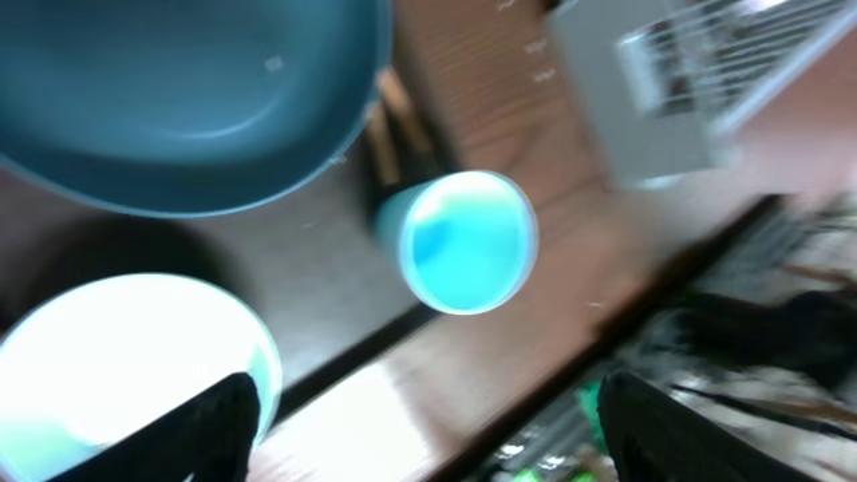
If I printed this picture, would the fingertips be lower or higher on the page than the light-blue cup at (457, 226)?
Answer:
The fingertips are lower in the picture.
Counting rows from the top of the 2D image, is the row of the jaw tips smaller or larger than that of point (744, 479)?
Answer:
The row number is smaller for the jaw tips.
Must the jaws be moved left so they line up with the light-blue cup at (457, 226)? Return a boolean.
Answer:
False
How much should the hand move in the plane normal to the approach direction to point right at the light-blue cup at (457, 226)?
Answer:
Shift 0.018 m right and 0.051 m down.
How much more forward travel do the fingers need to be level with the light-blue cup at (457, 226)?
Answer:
0.204 m from the fingertips.
